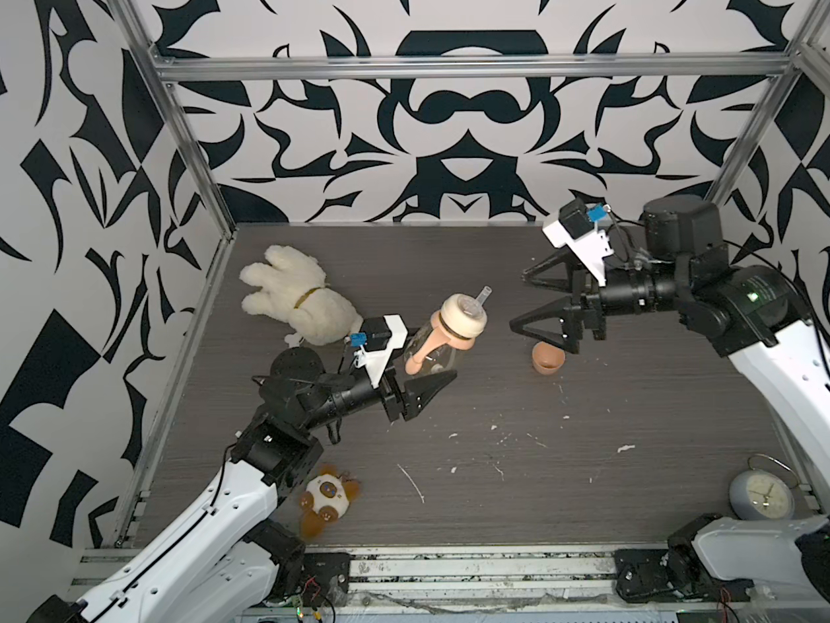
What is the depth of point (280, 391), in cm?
53.7
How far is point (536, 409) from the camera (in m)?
0.934
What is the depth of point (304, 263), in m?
1.052
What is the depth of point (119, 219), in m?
0.866
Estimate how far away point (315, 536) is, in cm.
79.4
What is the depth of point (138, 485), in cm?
89.2
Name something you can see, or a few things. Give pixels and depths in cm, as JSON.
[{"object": "grey alarm clock", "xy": [751, 489], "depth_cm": 80.6}, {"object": "small brown white plush toy", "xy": [327, 497], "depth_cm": 80.5}]
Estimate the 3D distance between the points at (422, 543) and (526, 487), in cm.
19.4
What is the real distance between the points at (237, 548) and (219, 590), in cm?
6.9
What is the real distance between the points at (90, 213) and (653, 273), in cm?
84.3
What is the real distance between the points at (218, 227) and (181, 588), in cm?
93.7
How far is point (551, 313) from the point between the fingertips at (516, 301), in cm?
8.1
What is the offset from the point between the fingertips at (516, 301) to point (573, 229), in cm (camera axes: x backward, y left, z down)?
7.9, -4.9, -8.0
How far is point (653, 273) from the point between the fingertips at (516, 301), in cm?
15.7
